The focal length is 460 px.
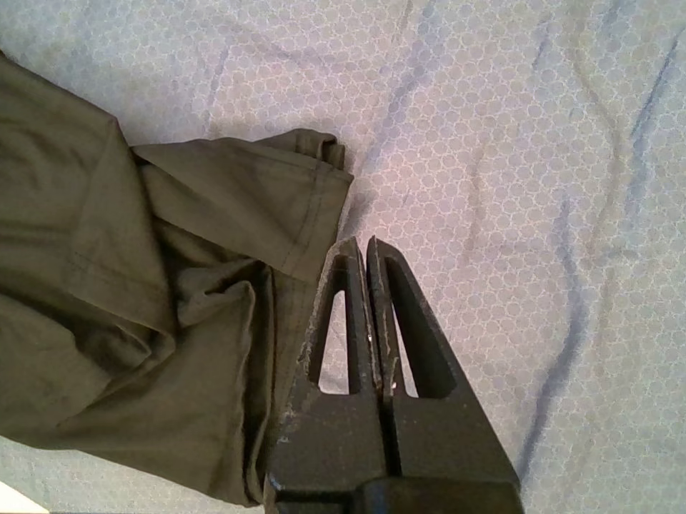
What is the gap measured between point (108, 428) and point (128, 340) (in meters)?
0.06

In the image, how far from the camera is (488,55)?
24.3 centimetres

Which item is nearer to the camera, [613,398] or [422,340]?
[422,340]

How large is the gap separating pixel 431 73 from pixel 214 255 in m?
0.15

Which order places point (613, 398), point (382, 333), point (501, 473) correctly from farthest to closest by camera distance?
point (613, 398)
point (382, 333)
point (501, 473)

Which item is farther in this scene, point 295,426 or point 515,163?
point 515,163

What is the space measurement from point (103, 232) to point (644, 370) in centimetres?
28.5

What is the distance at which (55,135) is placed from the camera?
0.804ft

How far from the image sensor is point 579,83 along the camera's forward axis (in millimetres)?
237

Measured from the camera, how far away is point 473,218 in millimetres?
245

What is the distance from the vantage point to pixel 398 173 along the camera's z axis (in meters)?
0.25

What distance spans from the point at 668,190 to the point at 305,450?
0.24 meters

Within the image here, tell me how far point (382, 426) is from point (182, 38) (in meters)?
0.26

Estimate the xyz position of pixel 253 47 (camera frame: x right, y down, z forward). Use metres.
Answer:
(-0.051, -0.119, 0.257)

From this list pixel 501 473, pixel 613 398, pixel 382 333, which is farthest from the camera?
pixel 613 398

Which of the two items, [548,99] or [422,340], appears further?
[548,99]

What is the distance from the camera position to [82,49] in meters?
0.27

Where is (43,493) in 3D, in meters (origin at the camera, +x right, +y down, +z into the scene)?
(-0.199, 0.158, 0.293)

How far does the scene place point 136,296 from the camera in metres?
0.23

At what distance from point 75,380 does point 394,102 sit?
22.9 cm

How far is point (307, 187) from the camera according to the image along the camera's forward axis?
0.24 metres

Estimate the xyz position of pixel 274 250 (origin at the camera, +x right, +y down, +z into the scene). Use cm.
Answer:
(-3.6, -0.3, 23.3)

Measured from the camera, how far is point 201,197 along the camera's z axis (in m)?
0.23
